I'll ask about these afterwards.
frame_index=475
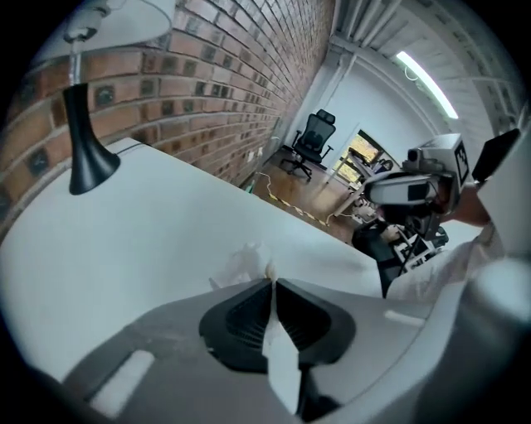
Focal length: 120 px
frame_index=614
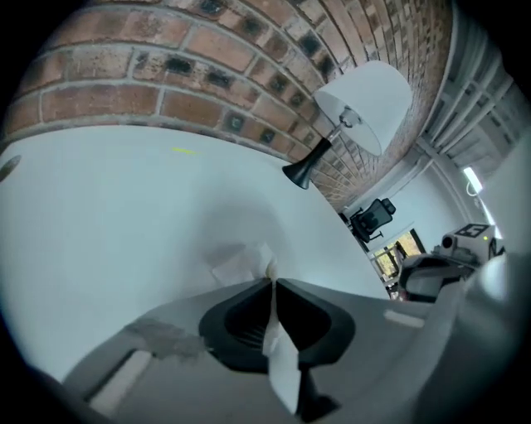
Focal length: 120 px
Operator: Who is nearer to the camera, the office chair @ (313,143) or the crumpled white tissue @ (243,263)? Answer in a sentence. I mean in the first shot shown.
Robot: Looking at the office chair @ (313,143) and the crumpled white tissue @ (243,263), the camera sits closer to the crumpled white tissue.
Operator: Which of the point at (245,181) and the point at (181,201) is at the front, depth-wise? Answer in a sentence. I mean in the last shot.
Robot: Depth-wise, of the point at (245,181) and the point at (181,201), the nearer is the point at (181,201).
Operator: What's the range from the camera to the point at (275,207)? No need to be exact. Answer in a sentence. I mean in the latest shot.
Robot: Relative to the camera, the point at (275,207) sits at a depth of 193 millimeters.
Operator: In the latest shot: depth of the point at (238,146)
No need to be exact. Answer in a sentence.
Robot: The photo places the point at (238,146) at a depth of 269 millimeters.
